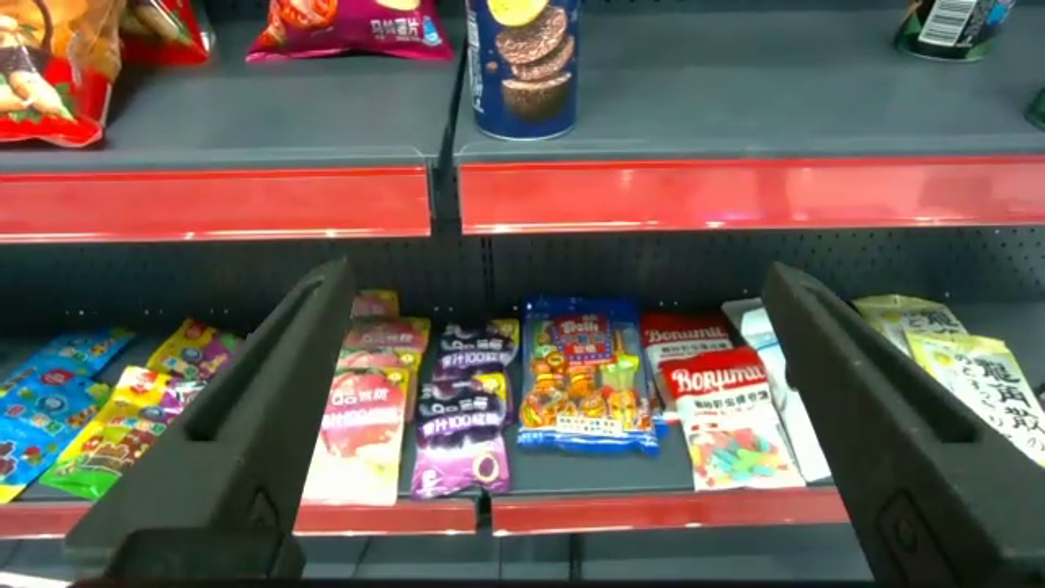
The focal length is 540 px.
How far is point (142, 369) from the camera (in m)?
0.730
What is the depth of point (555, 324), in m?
0.716
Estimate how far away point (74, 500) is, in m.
0.665
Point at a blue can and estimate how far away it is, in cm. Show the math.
Pixel: (523, 66)
Endpoints: (471, 70), (577, 70)
Span in the image = 577 - 471 = 106 px
Real span: about 6.1 cm
Depth = focal length * real span / span in the image = 540 * 6.1 / 106 = 31.1 cm
